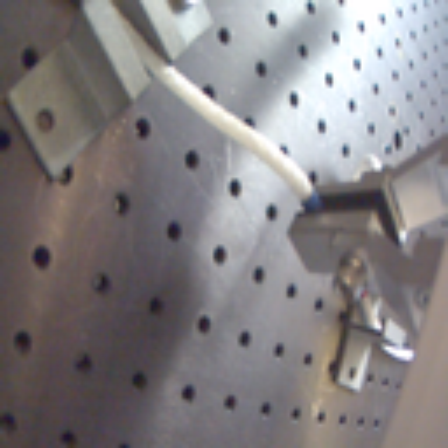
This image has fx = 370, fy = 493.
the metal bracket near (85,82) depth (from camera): 12.2 cm
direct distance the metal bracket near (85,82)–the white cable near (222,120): 5.1 cm
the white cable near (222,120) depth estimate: 12.7 cm
